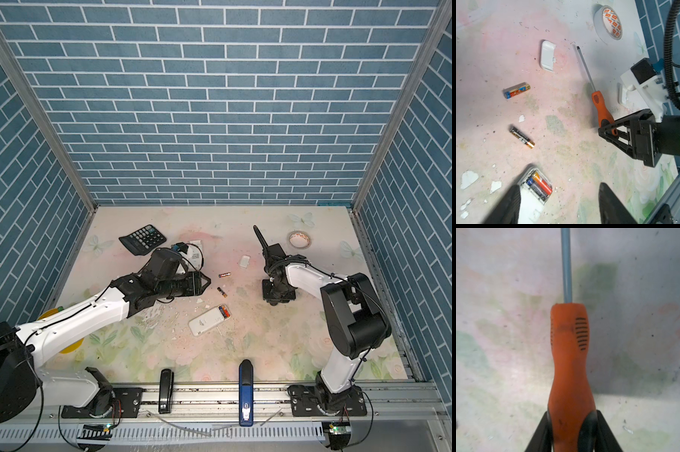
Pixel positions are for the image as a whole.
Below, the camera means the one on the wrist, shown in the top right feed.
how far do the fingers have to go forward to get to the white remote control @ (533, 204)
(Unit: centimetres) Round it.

8 centimetres

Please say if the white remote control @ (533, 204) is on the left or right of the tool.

left

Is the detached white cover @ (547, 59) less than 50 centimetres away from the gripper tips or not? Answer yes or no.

yes

